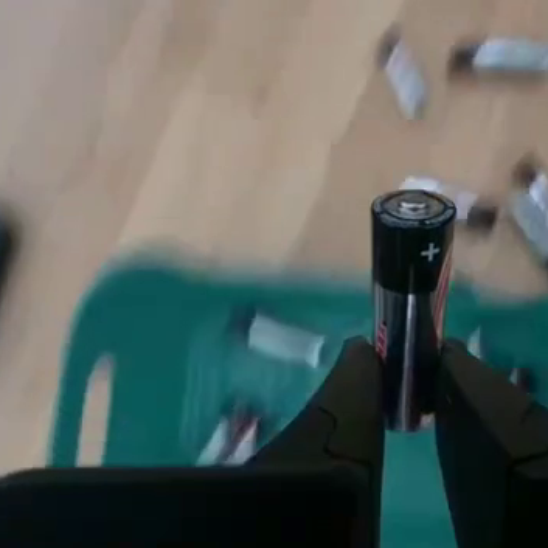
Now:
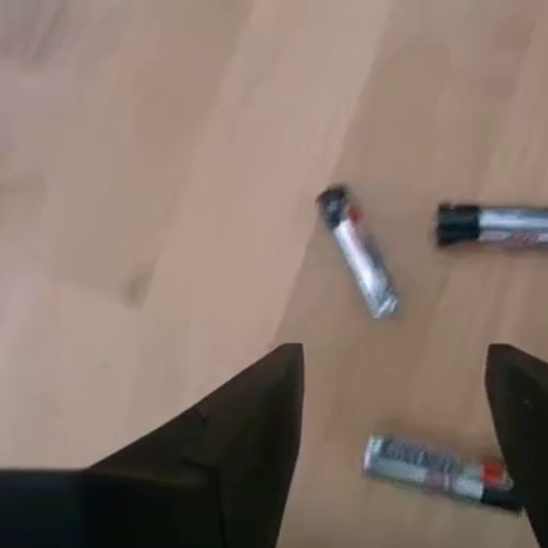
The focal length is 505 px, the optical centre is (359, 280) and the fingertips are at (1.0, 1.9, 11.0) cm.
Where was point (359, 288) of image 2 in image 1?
[397, 103]
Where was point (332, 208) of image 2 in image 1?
[384, 55]
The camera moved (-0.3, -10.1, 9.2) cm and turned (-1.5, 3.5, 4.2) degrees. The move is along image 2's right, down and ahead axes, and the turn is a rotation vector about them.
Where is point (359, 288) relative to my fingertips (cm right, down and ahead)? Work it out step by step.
Match in image 1: (397, 103)
Lens distortion: small
Corrected for the turn = (397, 103) rotated by (1.5, -3.5, -4.2) degrees = (353, 87)
Disparity in y = 87 − 288 = -201 px
Pixels from centre = 87 − 280 = -193 px
Depth = (focal length × move down − pixels from centre × move ahead) / disparity = (505 × (-10.1) − (-193) × 9.2) / (-201) = (-5100.5 − (-1775.6)) / (-201) = -3324.9 / (-201) = 16.5 cm
Right of the camera = (x − centre x) × depth / focal length = (359 − 359) × 16.5 / 505 = 0.0 cm
Down from the camera = (y − centre y) × depth / focal length = (288 − 280) × 16.5 / 505 = 0.3 cm
From the fingertips = (right, down, depth) − fingertips = (0.0, 0.3, 16.5) − (1.0, 1.9, 11.0) = (-1.0, -1.6, 5.5) cm
If I closed now, would that point be between the fingertips? no
